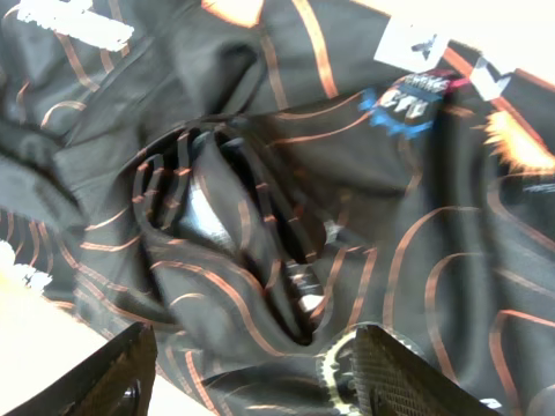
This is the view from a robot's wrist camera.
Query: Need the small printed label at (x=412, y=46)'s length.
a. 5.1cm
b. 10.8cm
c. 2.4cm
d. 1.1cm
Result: c.
